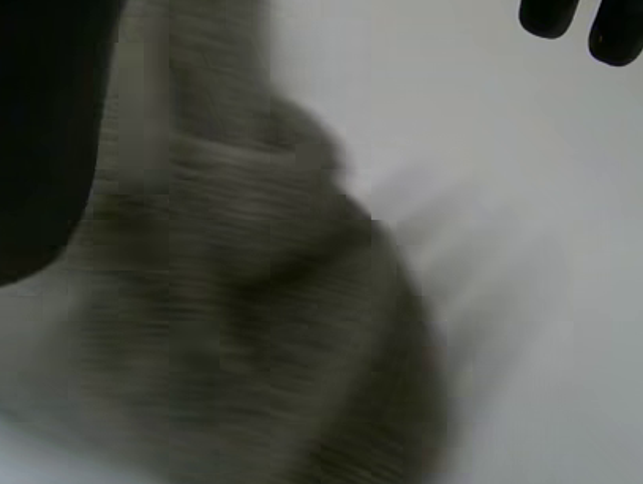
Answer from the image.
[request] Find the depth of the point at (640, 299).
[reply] 30.5 centimetres
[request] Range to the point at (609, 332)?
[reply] 28.3 centimetres
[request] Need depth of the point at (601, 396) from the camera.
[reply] 25.8 centimetres
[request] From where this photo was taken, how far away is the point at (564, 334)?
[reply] 27.6 centimetres
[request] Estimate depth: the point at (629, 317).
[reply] 29.5 centimetres
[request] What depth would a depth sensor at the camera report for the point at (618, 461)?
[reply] 23.8 centimetres
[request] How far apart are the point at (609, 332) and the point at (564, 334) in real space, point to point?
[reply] 2.5 centimetres
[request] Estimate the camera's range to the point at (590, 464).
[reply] 23.3 centimetres
